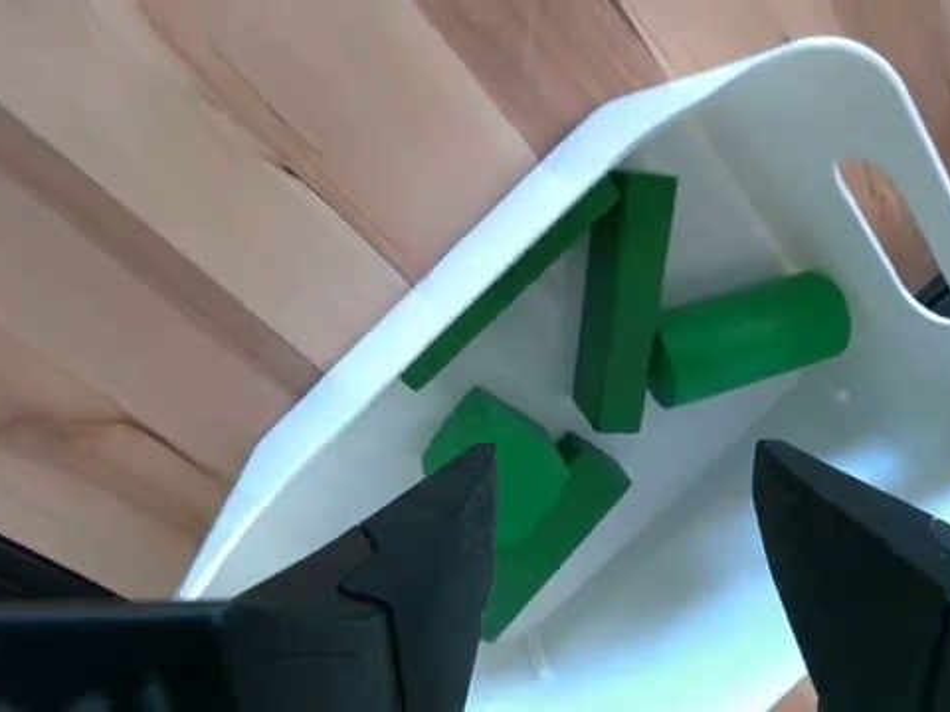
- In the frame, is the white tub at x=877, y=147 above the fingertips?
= yes
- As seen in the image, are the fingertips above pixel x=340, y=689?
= yes
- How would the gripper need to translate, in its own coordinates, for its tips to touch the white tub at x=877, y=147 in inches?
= right 2.1, up 2.0, forward 1.9
